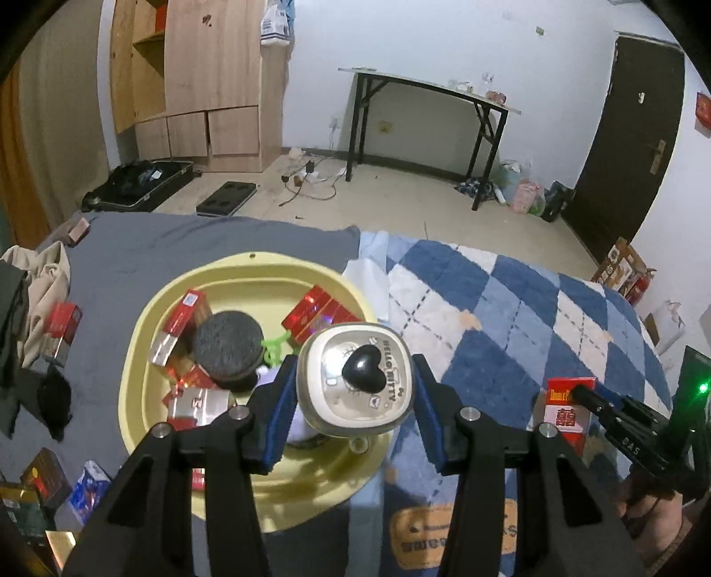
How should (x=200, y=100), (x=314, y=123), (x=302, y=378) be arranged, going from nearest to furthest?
1. (x=302, y=378)
2. (x=200, y=100)
3. (x=314, y=123)

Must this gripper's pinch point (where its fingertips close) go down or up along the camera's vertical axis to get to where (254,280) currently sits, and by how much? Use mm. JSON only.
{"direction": "up", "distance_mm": 48}

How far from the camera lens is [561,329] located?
0.307m

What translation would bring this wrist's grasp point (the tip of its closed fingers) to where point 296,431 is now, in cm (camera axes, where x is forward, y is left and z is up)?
(5.1, 4.1, -6.7)

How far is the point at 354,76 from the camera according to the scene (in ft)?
4.513

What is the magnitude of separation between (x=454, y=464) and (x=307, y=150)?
81.04 inches

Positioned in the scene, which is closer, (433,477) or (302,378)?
(302,378)

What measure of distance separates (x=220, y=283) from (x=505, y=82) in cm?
206.0

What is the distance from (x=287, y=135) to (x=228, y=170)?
0.515m

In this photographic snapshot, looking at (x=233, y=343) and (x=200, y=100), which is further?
(x=200, y=100)

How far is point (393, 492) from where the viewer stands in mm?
186

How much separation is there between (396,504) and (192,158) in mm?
1989

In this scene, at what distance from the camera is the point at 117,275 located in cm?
28.6

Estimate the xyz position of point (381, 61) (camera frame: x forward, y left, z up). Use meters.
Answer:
(1.276, -0.186, 1.483)

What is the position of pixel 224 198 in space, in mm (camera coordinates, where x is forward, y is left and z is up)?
(1221, 644, 477)

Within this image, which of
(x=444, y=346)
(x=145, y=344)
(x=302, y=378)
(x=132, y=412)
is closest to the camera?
(x=302, y=378)

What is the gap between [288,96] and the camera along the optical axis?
149.3 centimetres

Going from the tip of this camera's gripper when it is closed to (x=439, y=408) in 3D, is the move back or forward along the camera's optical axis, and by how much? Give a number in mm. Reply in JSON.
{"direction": "back", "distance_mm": 48}

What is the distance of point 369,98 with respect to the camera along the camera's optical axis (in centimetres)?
138.5

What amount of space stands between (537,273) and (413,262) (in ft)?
0.727

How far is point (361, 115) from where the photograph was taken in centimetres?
156.3

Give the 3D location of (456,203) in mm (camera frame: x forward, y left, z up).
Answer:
(1576, -655, 567)

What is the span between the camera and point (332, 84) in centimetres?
143.2

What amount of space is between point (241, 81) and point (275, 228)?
1393 mm

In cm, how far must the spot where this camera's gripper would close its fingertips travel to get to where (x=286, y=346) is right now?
15.1

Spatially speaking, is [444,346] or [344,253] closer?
[444,346]

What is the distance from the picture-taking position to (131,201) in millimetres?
1040
